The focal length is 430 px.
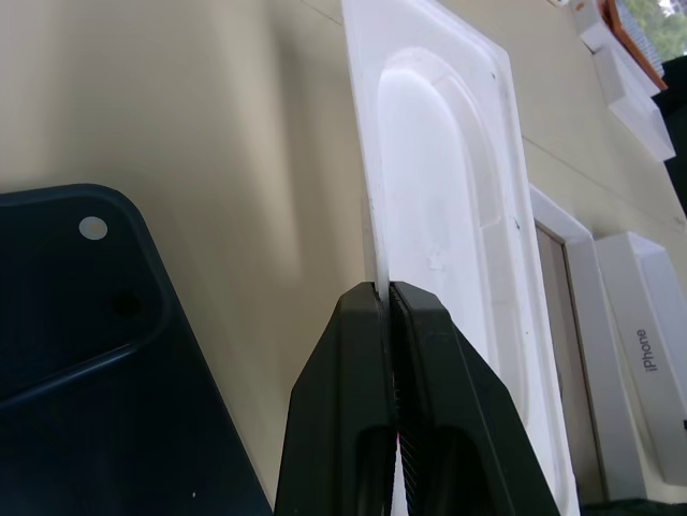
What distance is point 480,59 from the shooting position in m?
0.167

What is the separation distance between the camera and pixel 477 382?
0.218 feet

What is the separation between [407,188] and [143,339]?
9.2cm

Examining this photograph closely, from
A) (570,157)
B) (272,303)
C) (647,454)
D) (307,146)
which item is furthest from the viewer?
(570,157)

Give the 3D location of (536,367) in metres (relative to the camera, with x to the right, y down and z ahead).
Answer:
(0.066, 0.037, 0.144)

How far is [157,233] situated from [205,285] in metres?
0.020

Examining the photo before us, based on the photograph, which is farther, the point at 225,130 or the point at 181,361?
the point at 225,130

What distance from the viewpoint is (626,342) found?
309 millimetres

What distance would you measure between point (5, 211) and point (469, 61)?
15.8cm

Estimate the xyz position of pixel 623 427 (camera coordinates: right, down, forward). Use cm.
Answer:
(17.8, 10.6, 26.4)

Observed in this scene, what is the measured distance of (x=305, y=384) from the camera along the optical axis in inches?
2.62

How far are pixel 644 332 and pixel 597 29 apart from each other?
408 mm

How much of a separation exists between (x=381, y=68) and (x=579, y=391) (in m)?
0.221

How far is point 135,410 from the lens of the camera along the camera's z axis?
0.101 metres

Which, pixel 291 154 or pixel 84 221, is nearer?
pixel 84 221

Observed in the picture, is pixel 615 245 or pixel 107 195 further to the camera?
pixel 615 245

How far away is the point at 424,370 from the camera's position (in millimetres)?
66

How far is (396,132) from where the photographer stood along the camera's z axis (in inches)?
5.68

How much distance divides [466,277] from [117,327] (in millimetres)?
111

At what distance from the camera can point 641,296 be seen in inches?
12.03

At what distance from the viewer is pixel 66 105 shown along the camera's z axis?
4.57 inches

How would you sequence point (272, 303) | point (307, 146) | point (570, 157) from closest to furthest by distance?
point (272, 303) → point (307, 146) → point (570, 157)

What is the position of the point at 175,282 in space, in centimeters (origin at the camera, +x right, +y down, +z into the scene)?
(-4.8, 0.6, 12.0)
